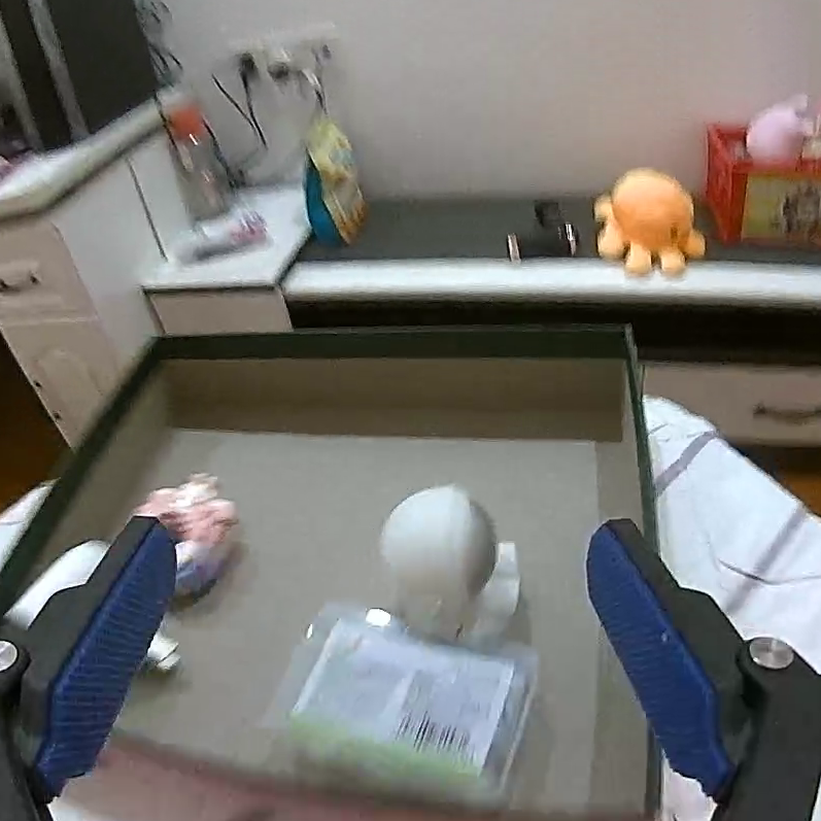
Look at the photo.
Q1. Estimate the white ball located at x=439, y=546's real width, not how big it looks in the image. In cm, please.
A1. About 4 centimetres.

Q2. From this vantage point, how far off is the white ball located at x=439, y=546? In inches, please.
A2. About 9 inches.

